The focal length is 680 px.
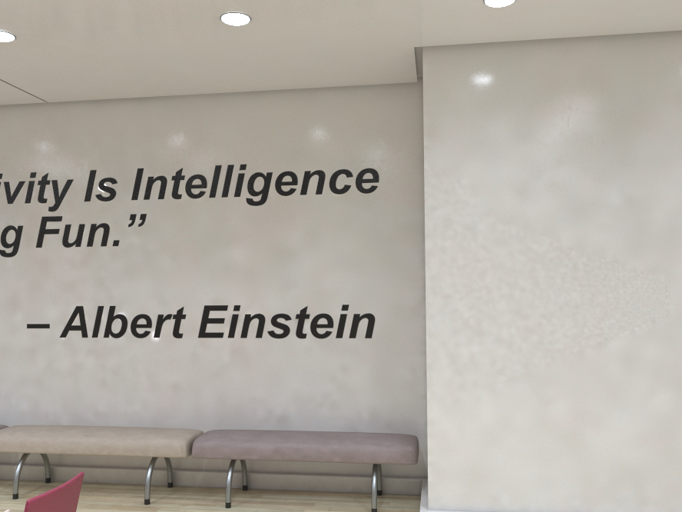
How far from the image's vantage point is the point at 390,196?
592 cm

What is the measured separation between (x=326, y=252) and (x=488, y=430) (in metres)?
2.06

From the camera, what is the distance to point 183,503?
5485 millimetres

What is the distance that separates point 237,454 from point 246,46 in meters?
3.14

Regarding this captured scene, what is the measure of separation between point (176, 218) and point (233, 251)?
623mm

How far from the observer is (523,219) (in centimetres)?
492

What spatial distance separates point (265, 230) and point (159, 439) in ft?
6.51

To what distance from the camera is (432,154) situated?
503 cm

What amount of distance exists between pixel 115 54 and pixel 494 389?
373cm

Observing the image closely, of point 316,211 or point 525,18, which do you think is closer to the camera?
point 525,18

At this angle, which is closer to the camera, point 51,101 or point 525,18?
point 525,18

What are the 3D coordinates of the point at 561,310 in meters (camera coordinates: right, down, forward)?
(1.56, 0.39, 4.85)

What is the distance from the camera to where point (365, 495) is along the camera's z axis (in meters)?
5.69

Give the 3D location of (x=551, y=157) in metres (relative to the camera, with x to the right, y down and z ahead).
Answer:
(1.50, -0.71, 4.91)

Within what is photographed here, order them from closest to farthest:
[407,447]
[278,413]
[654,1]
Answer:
[654,1], [407,447], [278,413]

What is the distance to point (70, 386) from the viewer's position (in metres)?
6.25

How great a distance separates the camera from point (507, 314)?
4901 mm

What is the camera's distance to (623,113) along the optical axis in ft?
15.9

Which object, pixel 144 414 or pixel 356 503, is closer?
pixel 356 503

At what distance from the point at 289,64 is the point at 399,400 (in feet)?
9.60

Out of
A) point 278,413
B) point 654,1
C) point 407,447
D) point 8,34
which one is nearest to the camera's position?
point 654,1

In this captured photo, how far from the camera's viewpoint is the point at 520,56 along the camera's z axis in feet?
16.4

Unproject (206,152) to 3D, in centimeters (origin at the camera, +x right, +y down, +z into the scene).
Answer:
(-121, -93, 617)
